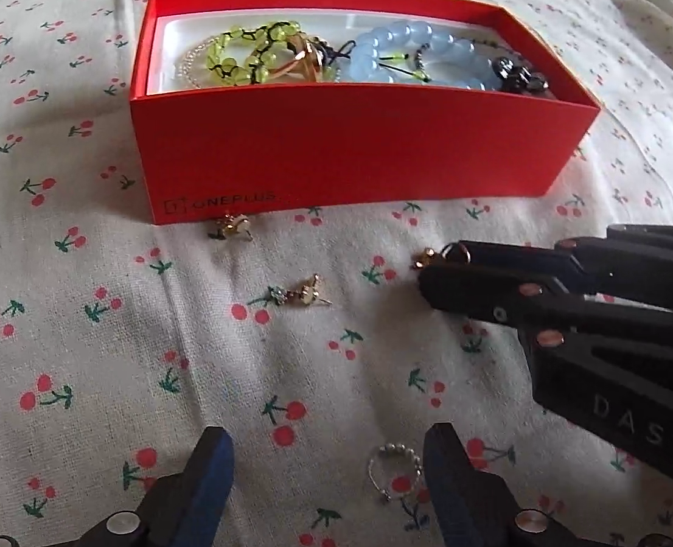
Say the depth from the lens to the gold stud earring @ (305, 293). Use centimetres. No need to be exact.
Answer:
15
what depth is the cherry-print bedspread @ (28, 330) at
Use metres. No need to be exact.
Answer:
0.12
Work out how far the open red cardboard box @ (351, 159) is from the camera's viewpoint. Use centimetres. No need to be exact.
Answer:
16
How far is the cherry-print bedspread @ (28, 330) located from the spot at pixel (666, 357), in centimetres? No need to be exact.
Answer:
18
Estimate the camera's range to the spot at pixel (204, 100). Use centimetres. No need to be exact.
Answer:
12
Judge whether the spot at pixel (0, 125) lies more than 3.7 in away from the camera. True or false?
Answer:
True.
